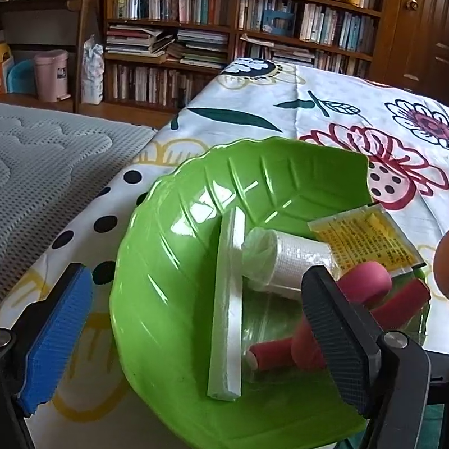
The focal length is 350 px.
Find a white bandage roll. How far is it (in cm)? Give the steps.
Location: (276, 260)
Endpoints: (281, 296), (295, 236)
Size in pixels = sqrt((295 - 281)^2 + (296 - 236)^2) = 62 px
True size ≈ 3.4 cm
Depth = focal length * true size / size in pixels = 350 * 3.4 / 62 = 19.2 cm
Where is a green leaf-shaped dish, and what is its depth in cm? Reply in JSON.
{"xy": [285, 184], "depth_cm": 27.7}
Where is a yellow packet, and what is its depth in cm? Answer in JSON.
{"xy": [357, 235], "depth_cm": 21.0}
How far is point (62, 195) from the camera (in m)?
0.768
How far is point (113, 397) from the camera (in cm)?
14.3
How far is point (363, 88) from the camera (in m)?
0.534
